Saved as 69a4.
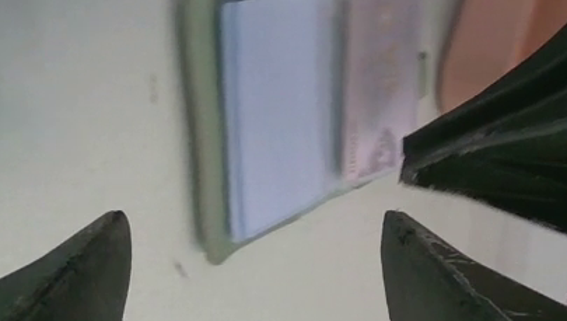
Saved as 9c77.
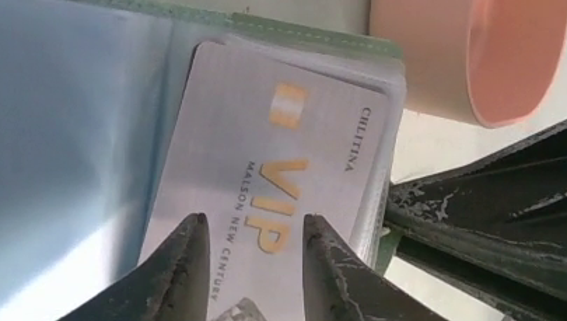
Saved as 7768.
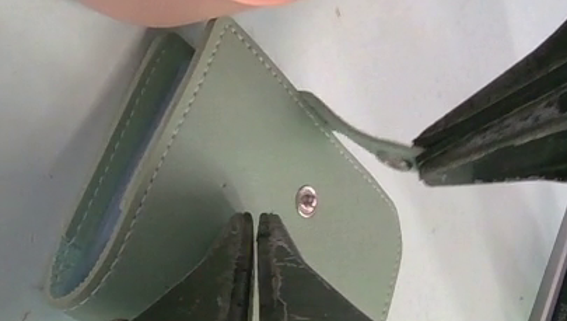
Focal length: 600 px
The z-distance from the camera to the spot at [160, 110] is 146 millimetres.
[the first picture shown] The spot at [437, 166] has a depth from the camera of 262 millimetres.
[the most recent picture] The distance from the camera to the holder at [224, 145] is 146 millimetres.
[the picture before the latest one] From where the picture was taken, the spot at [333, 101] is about 159 millimetres away.
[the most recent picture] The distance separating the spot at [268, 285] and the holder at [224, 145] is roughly 57 millimetres.
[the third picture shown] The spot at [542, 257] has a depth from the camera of 361 millimetres.
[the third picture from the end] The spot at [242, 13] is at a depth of 221 millimetres.
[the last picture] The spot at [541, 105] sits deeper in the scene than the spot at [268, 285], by 25 millimetres.
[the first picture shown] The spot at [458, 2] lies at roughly 369 millimetres from the camera.
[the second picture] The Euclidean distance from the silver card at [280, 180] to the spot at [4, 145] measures 68 millimetres.
